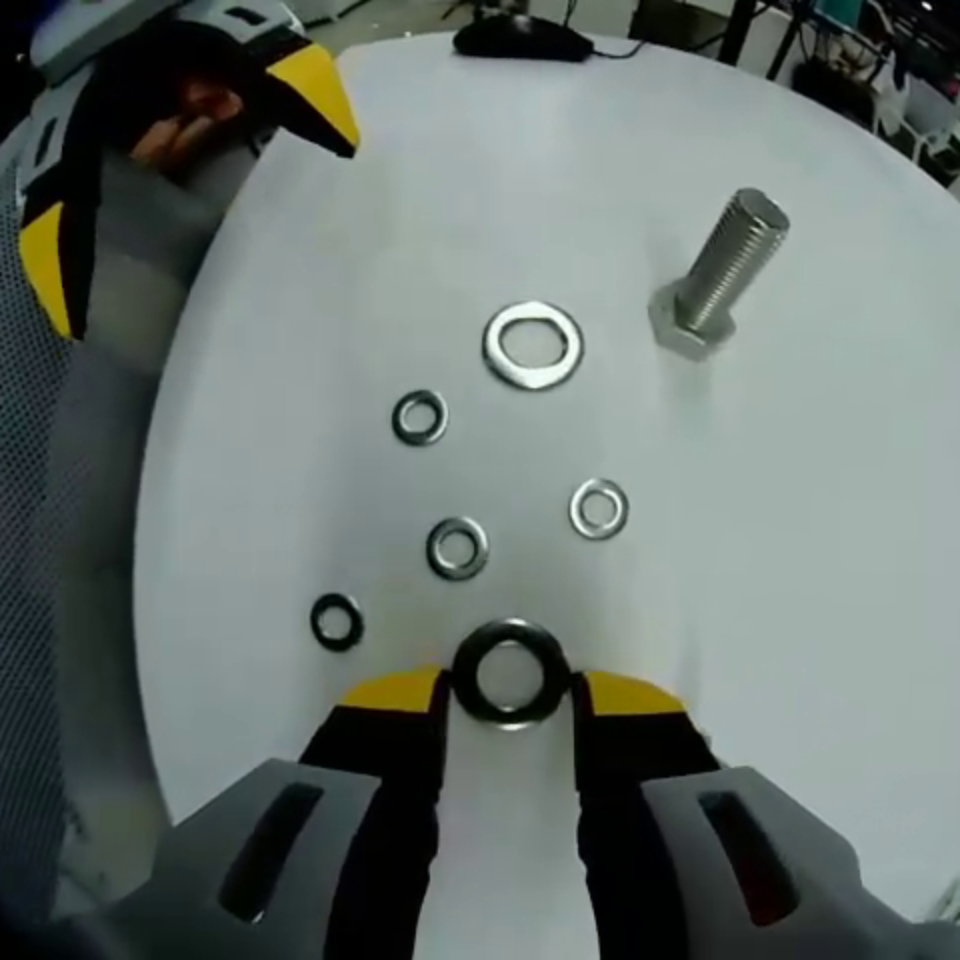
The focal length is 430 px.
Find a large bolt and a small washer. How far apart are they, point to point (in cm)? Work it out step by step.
Large bolt: at (689, 311), depth ≈ 12.3 cm
Small washer: at (595, 489), depth ≈ 13.1 cm
Gap across the image ≈ 6.9 cm
Depth gap = 13.1 - 12.3 = 0.8 cm
Distance = sqrt(gap across the image^2 + depth gap^2) = sqrt(6.9^2 + 0.8^2) = 6.9 cm
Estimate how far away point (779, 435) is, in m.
0.133
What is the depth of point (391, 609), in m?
0.126
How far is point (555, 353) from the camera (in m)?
0.141
